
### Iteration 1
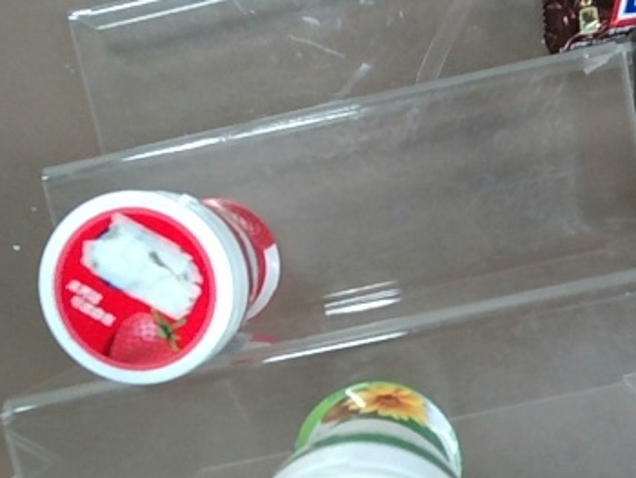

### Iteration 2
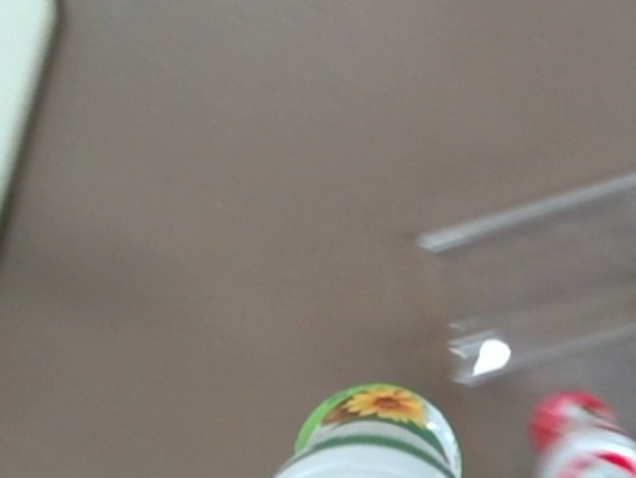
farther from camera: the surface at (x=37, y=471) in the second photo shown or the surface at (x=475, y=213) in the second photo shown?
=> The surface at (x=37, y=471) in the second photo shown

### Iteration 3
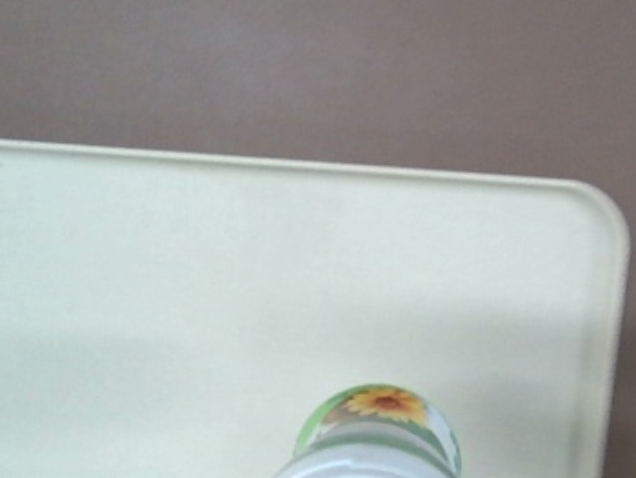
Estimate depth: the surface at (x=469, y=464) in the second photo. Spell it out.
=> Fifty-one centimetres
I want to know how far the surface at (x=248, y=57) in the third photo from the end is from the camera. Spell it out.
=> Thirty-seven centimetres
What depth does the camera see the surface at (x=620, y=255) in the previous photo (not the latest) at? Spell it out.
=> Forty-seven centimetres
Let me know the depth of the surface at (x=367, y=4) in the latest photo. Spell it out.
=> Thirty-six centimetres
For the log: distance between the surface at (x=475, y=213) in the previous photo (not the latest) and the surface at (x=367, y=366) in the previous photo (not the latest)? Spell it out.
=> Fourteen centimetres
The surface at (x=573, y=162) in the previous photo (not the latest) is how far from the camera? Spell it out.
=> Forty-seven centimetres
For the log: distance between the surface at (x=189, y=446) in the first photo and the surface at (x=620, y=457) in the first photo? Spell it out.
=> Fourteen centimetres
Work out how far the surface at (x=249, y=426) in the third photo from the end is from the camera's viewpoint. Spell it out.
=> Twenty-two centimetres
